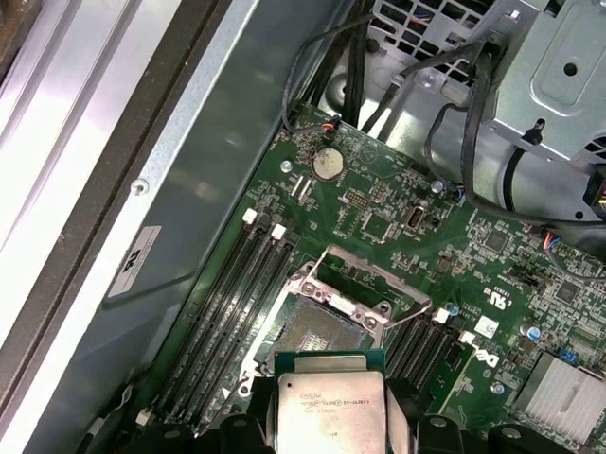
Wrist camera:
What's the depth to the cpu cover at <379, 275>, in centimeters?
Somewhere near 25.0 centimeters.
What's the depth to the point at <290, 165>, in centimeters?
Somewhere near 24.9 centimeters.
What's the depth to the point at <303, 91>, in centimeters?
Somewhere near 26.4 centimeters.
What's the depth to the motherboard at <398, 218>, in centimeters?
Somewhere near 24.9 centimeters.
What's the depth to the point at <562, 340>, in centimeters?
Somewhere near 24.7 centimeters.
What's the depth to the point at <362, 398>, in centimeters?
Somewhere near 13.9 centimeters.
